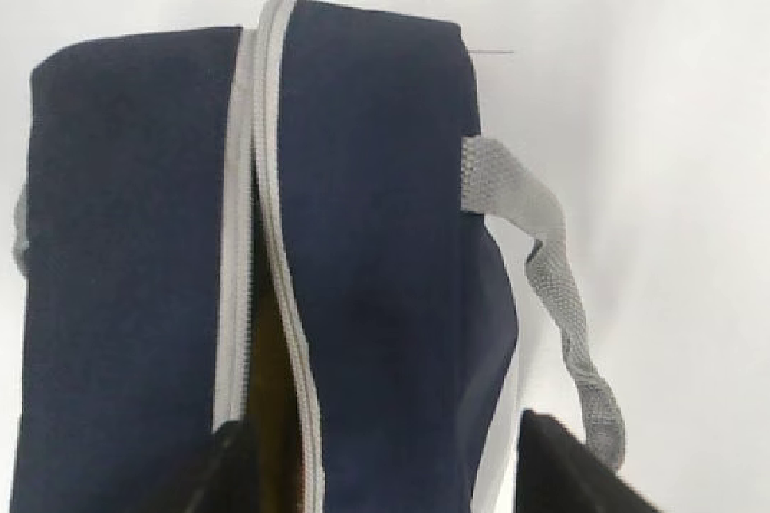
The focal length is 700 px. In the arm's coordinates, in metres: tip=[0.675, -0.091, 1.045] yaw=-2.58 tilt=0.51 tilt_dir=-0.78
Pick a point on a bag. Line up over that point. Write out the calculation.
Bag: pixel (372, 288)
Where the gripper would land: (434, 397)
Offset right in the image ≈ -0.006 m
Offset up in the image ≈ 0.034 m
Image right, in the arm's axes = (cos(yaw), sin(yaw)) = (cos(-2.58), sin(-2.58)) = (-0.846, -0.533)
Image up, in the arm's axes = (-sin(yaw), cos(yaw)) = (0.533, -0.846)
Move = offset right × image right + offset up × image up = -0.006 × (-0.846, -0.533) + 0.034 × (0.533, -0.846) = (0.023, -0.026) m
Target = tip + move = (0.675, -0.091) + (0.023, -0.026) = (0.698, -0.117) m
Distance to move = √(0.023² + (-0.026)²) = 0.035 m
Lined up to begin with (within 0.02 m)? 0.035 ≥ 0.02, so no
